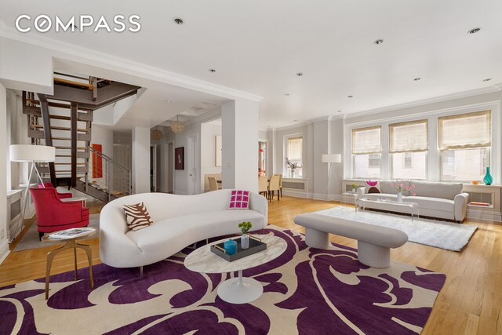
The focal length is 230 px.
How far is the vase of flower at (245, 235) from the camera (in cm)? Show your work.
Edge pixels: (245, 221), (245, 249)
Real size ≈ 27.1 cm
Size in pixels = 249 - 221 = 28 px
Depth = focal length * real size / size in pixels = 230 * 27.1 / 28 = 222.6 cm
